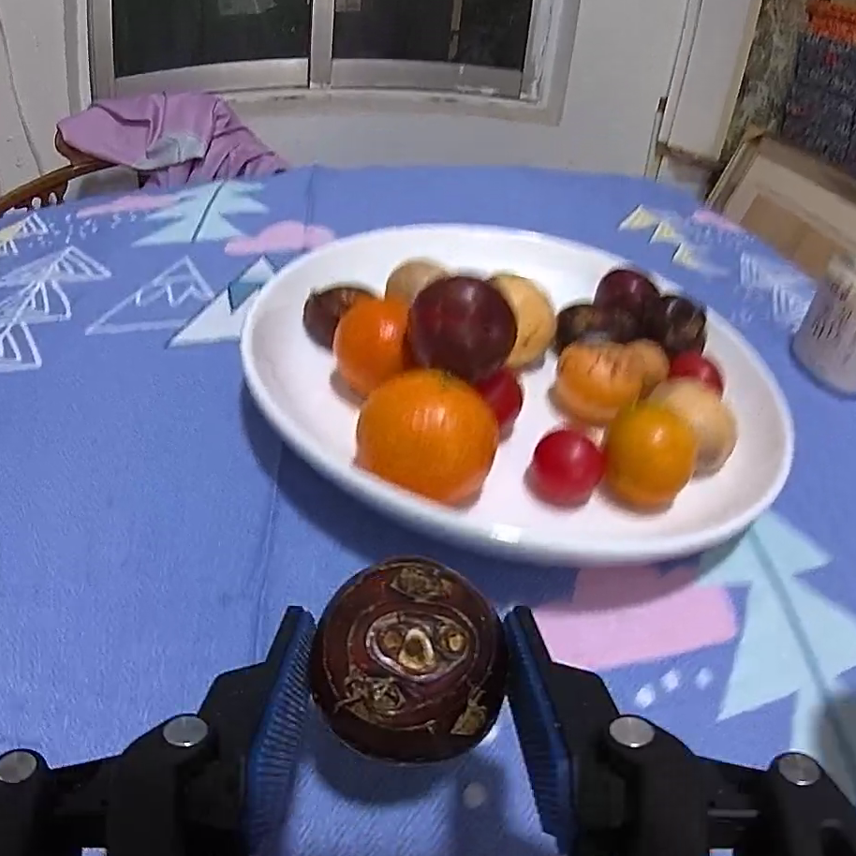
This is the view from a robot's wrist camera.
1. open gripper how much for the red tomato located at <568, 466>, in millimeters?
That'd be about 26 mm.
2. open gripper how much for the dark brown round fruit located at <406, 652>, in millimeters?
That'd be about 38 mm.
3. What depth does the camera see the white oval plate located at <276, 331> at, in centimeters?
25.0 cm from the camera.
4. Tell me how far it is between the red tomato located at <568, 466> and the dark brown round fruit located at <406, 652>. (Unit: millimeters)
118 mm or so.
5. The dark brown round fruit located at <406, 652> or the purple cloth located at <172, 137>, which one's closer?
I'd say the dark brown round fruit.
